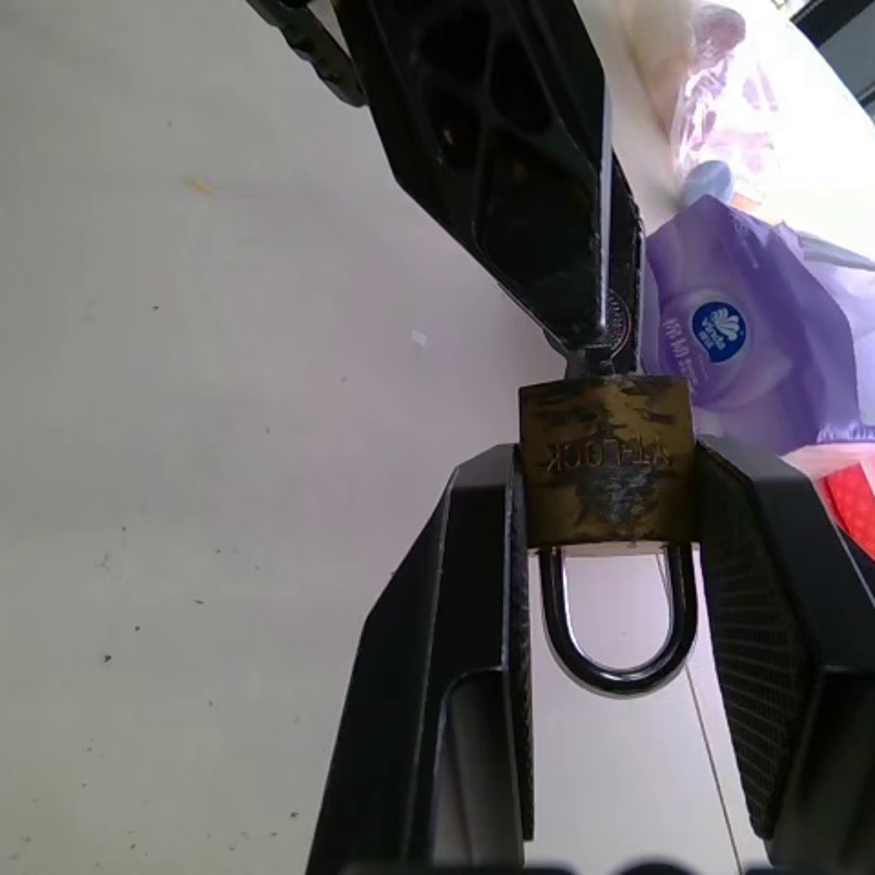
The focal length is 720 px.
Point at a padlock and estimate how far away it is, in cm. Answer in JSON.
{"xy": [607, 442], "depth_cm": 9.5}
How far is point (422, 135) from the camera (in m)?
0.094
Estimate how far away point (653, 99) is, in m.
0.529
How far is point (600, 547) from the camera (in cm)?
9.6
